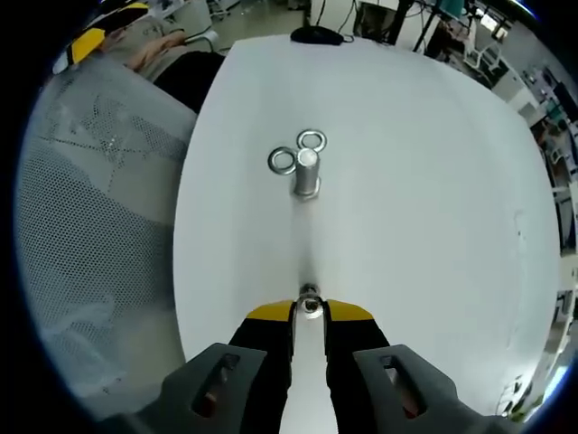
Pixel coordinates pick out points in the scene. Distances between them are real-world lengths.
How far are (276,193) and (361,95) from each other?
19.6 centimetres

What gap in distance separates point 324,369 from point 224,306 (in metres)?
0.13

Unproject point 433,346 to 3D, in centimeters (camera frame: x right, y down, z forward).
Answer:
(16.6, 16.4, 15.5)

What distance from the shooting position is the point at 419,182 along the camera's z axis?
0.20 metres

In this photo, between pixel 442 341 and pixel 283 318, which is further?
pixel 442 341

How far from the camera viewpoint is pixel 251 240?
186mm

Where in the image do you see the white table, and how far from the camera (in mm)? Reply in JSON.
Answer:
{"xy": [415, 208], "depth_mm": 193}

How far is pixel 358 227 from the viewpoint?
0.619 ft

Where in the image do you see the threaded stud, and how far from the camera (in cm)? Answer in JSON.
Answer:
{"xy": [307, 174], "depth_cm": 14.7}

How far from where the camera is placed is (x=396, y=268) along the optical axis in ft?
0.59

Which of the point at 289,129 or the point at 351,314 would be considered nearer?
the point at 351,314

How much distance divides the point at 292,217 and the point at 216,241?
85 millimetres

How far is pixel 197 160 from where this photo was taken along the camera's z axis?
20.8 cm

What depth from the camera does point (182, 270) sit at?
0.585 ft

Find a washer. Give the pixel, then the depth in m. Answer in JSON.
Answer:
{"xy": [310, 304], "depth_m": 0.112}

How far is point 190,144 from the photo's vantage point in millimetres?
215

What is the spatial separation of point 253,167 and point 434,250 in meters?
0.23

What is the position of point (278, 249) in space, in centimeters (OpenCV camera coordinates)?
(-2.3, 3.1, 18.4)

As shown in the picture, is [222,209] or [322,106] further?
[322,106]

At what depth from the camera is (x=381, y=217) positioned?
0.19 m
